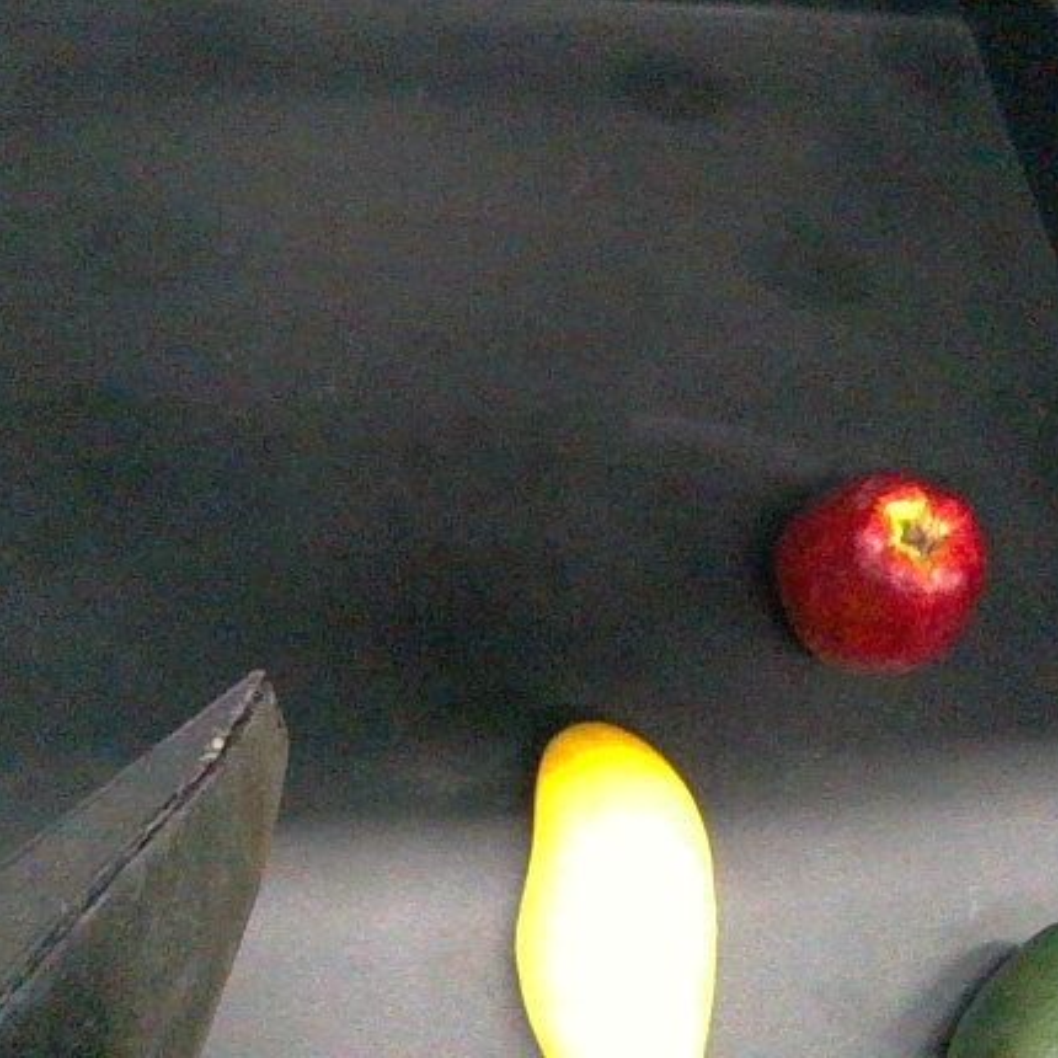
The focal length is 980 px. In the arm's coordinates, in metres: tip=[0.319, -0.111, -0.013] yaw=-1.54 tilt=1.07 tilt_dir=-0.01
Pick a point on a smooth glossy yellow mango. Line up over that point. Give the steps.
Smooth glossy yellow mango: at (616, 896)
Where the gripper would land: (547, 937)
Offset right in the image ≈ 0.020 m
Offset up in the image ≈ 0.012 m
Image right, in the arm's axes = (cos(yaw), sin(yaw)) = (cos(-1.54), sin(-1.54)) = (0.031, -1.000)
Image up, in the arm's axes = (-sin(yaw), cos(yaw)) = (1.000, 0.031)
Move = offset right · image right + offset up · image up = 0.020 · (0.031, -1.000) + 0.012 · (1.000, 0.031) = (0.013, -0.020) m
Goal = tip + move = (0.319, -0.111) + (0.013, -0.020) = (0.332, -0.131) m
Length of the move = √(0.013² + (-0.020)²) = 0.024 m
Already lined up (within 0.02 m)? 0.024 ≥ 0.02, so no
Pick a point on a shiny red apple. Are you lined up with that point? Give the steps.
Shiny red apple: at (882, 574)
Where the gripper would land: (547, 937)
Offset right in the image ≈ 0.109 m
Offset up in the image ≈ 0.114 m
Image right, in the arm's axes = (cos(yaw), sin(yaw)) = (cos(-1.54), sin(-1.54)) = (0.031, -1.000)
Image up, in the arm's axes = (-sin(yaw), cos(yaw)) = (1.000, 0.031)
Move = offset right · image right + offset up · image up = 0.109 · (0.031, -1.000) + 0.114 · (1.000, 0.031) = (0.117, -0.105) m
Goal = tip + move = (0.319, -0.111) + (0.117, -0.105) = (0.436, -0.216) m
Length of the move = √(0.117² + (-0.105)²) = 0.157 m
Lined up (within 0.02 m)? 0.157 ≥ 0.02, so no
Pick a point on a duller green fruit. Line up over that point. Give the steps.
Duller green fruit: at (1054, 997)
Where the gripper would land: (547, 937)
Offset right in the image ≈ 0.160 m
Offset up in the image ≈ -0.012 m
Image right, in the arm's axes = (cos(yaw), sin(yaw)) = (cos(-1.54), sin(-1.54)) = (0.031, -1.000)
Image up, in the arm's axes = (-sin(yaw), cos(yaw)) = (1.000, 0.031)
Move = offset right · image right + offset up · image up = 0.160 · (0.031, -1.000) + (-0.012) · (1.000, 0.031) = (-0.007, -0.160) m
Goal = tip + move = (0.319, -0.111) + (-0.007, -0.160) = (0.312, -0.271) m
Length of the move = √((-0.007)² + (-0.160)²) = 0.160 m
Already lined up (within 0.02 m)? 0.160 ≥ 0.02, so no
